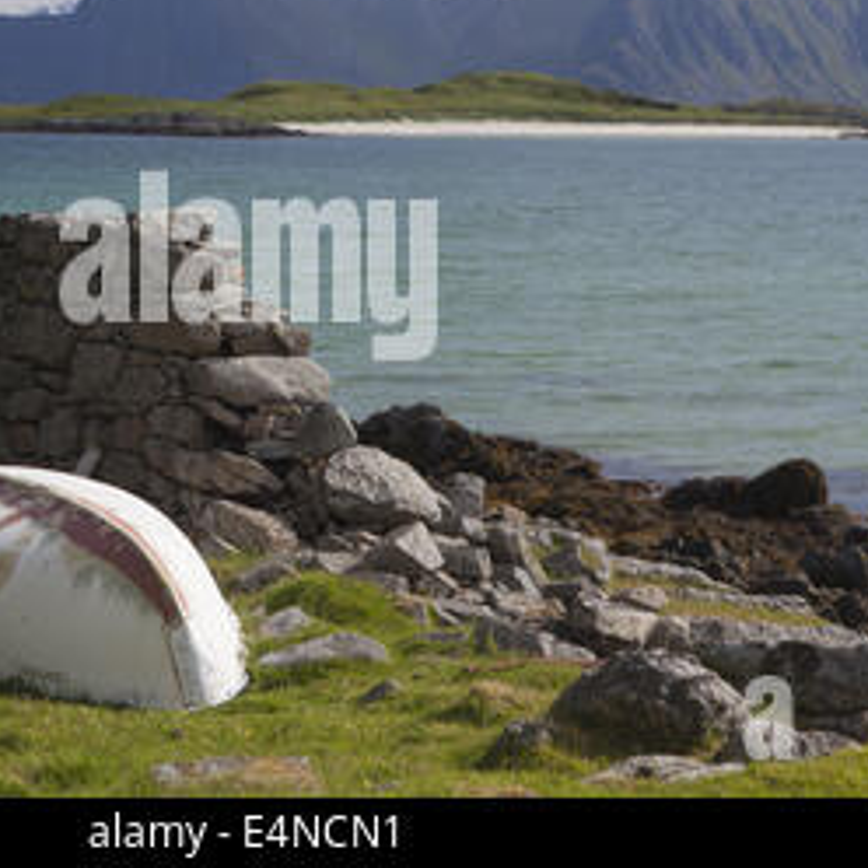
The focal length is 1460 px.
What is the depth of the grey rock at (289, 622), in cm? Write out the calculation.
Opposite edges: (259, 635), (308, 614)
Physical size ≈ 35.9 cm
Apparent size = √((308 - 259)² + (635 - 614)²) = 53 px
Distance = focal length · physical size / apparent size = 1460 · 35.9 / 53 = 988.9 cm
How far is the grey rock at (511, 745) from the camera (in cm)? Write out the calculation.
Opposite edges: (480, 756), (552, 743)
Physical size ≈ 34.4 cm
Apparent size = √((552 - 480)² + (756 - 743)²) = 73 px
Distance = focal length · physical size / apparent size = 1460 · 34.4 / 73 = 688.0 cm
